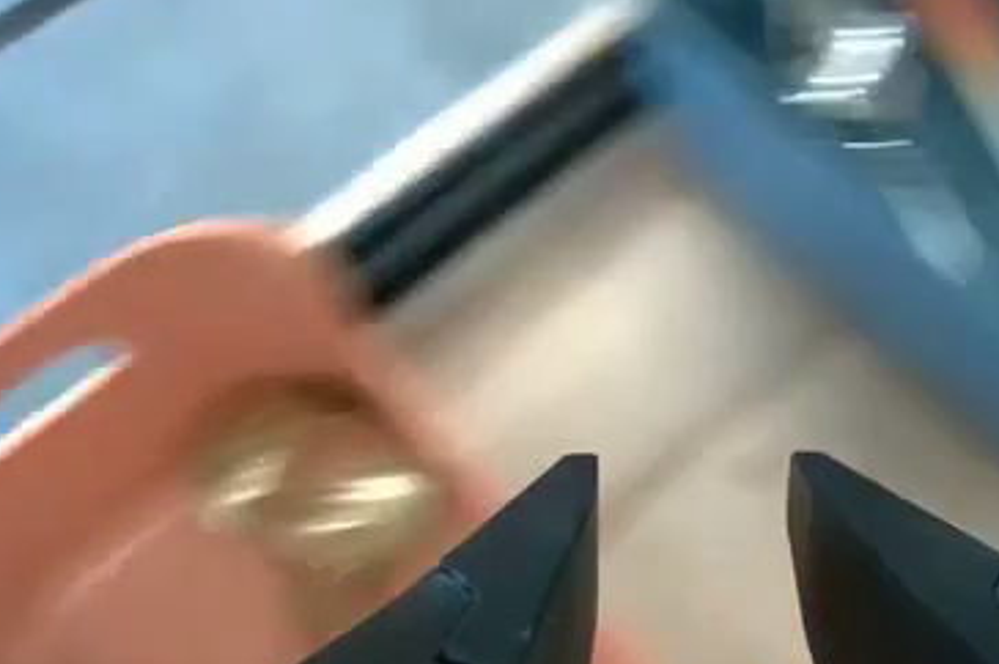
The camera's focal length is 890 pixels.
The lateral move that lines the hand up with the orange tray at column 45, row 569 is 156 mm left.
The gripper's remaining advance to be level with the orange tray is 93 mm.
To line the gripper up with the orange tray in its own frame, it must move 75 mm down.
